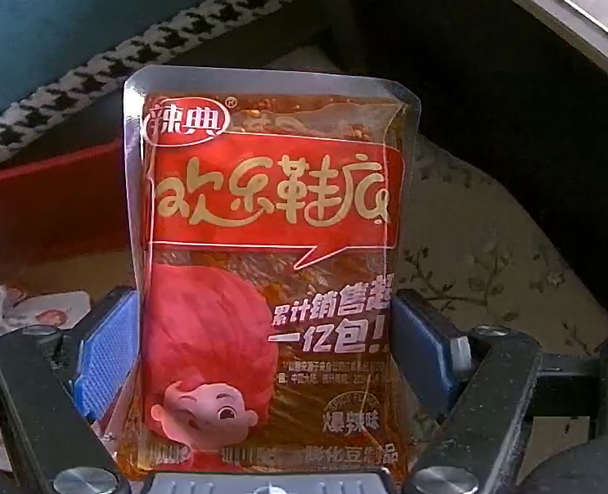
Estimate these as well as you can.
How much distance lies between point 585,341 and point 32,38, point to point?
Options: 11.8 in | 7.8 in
11.8 in
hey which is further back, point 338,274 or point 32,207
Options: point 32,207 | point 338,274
point 32,207
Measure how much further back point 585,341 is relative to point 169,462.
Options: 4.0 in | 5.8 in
4.0 in
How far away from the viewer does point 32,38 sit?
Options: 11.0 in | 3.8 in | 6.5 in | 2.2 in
11.0 in
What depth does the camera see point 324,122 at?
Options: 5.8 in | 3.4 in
5.8 in
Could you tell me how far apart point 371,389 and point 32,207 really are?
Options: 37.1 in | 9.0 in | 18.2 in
9.0 in
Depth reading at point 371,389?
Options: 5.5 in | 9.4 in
5.5 in
